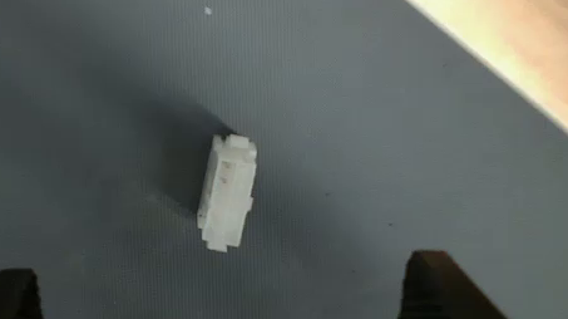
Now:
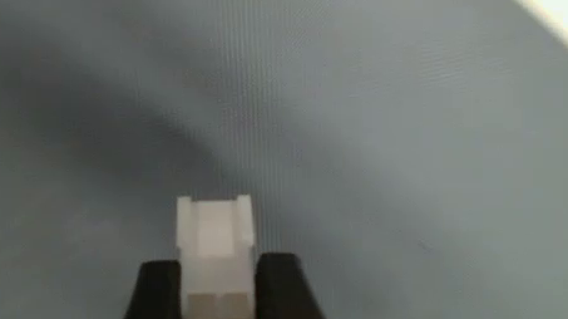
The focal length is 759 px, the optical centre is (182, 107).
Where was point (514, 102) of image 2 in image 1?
[445, 115]
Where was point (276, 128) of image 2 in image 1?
[278, 128]
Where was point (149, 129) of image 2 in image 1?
[189, 126]
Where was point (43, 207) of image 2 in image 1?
[110, 181]
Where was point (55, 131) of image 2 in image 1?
[123, 124]
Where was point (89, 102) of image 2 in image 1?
[148, 104]
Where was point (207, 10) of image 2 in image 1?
[232, 42]
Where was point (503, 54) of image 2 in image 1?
[435, 80]
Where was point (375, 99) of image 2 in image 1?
[347, 109]
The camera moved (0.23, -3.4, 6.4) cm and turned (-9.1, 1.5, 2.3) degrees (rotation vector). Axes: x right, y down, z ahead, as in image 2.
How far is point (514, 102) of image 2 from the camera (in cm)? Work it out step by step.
Match in image 1: (445, 115)
Lens distortion: small
Without the rotation = (445, 115) rotated by (9.1, -1.5, -2.3) degrees = (424, -16)
Disparity in y = -16 − 102 = -118 px
Pixels from centre = -16 − 107 = -123 px
Depth = (focal length × move down − pixels from centre × move ahead) / disparity = (759 × (-3.4) − (-123) × 6.4) / (-118) = (-2580.6 − (-787.2)) / (-118) = -1793.4 / (-118) = 15.2 cm
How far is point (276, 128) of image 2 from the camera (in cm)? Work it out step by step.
Match in image 1: (278, 128)
Lens distortion: small
Without the rotation = (278, 128) rotated by (9.1, -1.5, -2.3) degrees = (257, 4)
Disparity in y = 4 − 128 = -124 px
Pixels from centre = 4 − 107 = -103 px
Depth = (focal length × move down − pixels from centre × move ahead) / disparity = (759 × (-3.4) − (-103) × 6.4) / (-124) = (-2580.6 − (-659.2)) / (-124) = -1921.4 / (-124) = 15.5 cm
